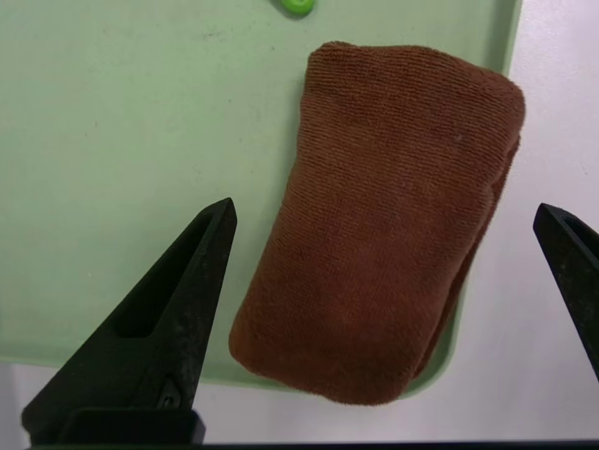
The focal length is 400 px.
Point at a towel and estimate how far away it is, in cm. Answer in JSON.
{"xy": [384, 218], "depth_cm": 12.8}
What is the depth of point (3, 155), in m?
0.181
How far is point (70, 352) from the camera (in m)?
0.204
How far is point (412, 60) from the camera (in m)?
0.126
